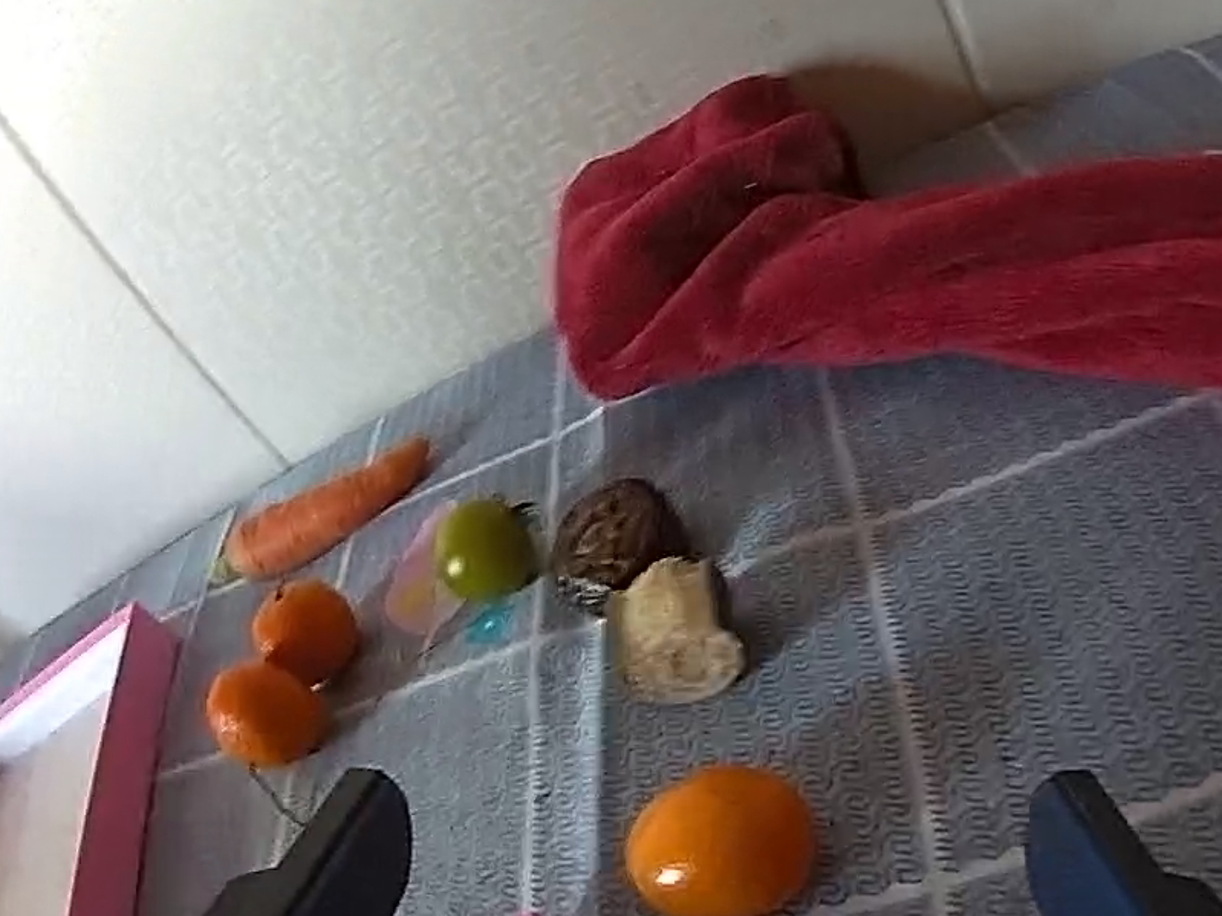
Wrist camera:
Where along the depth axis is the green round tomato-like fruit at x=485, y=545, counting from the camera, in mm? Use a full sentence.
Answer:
The green round tomato-like fruit at x=485, y=545 is at a depth of 292 mm.
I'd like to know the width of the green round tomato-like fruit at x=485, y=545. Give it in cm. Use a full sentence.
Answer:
Edge to edge, the green round tomato-like fruit at x=485, y=545 spans 3.2 cm.
